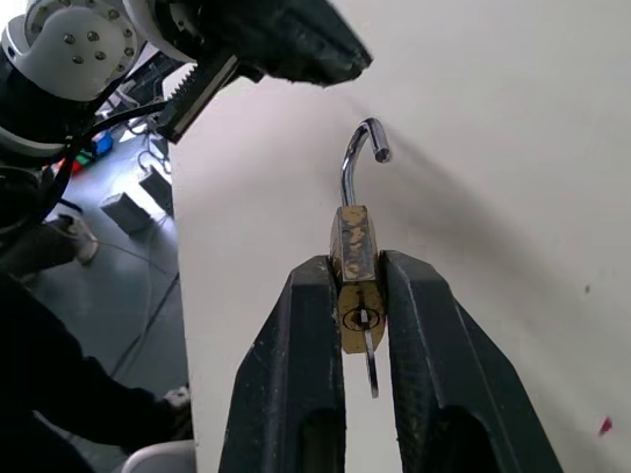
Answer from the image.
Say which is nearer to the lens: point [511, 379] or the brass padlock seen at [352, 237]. In the comparison between point [511, 379] and the brass padlock seen at [352, 237], the closer to the camera is point [511, 379].
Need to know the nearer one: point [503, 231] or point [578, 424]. Measured from the camera, the closer of point [503, 231] and point [578, 424] is point [578, 424].
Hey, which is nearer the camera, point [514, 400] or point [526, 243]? Comparing point [514, 400] with point [526, 243], the nearer to the camera is point [514, 400].
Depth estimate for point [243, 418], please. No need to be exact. The photo places point [243, 418] at a depth of 6 cm.
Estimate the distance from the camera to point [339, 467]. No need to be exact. The z-distance from the camera to point [339, 467] is 6 cm.
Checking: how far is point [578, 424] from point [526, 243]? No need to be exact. Measured point to point, point [578, 424] and point [526, 243] are 8 cm apart.
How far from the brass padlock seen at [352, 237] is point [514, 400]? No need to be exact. Measured in 3D, the distance from point [514, 400] to the brass padlock seen at [352, 237] is 5 cm.
